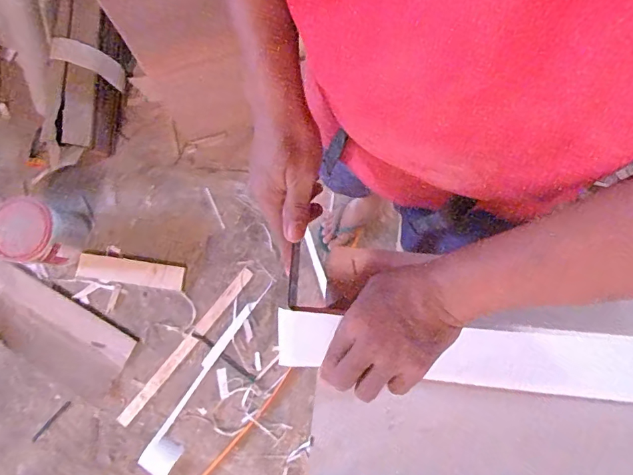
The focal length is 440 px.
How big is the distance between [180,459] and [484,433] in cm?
98.9

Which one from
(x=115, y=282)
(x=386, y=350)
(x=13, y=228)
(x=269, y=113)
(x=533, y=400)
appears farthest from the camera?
(x=269, y=113)

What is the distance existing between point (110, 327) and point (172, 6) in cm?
92.6

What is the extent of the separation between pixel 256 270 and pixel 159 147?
500 mm

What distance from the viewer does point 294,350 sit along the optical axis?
44.4 centimetres

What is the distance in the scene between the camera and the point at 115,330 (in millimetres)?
1254

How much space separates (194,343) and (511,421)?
981mm

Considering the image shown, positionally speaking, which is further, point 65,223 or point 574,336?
point 65,223

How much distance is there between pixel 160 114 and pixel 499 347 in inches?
50.06

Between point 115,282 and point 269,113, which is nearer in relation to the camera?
point 115,282

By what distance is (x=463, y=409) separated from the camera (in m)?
0.448

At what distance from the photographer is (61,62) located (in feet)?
4.050

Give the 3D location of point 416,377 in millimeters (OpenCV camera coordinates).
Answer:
(88, 124, 388)

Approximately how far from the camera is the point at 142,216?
133.4cm

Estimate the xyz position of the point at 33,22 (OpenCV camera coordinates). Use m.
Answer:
(-0.905, -0.689, 1.406)

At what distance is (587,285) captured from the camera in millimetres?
313

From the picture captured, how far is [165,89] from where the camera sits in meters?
1.380

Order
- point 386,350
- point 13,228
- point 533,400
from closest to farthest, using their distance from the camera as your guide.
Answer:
point 386,350, point 533,400, point 13,228

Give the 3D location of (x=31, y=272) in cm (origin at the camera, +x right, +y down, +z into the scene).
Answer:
(-81.9, 10.1, 126.3)

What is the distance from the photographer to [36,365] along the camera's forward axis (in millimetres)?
1308

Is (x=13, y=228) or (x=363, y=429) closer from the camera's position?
(x=363, y=429)

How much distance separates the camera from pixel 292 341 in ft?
1.443

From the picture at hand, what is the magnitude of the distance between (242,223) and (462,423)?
1.005m
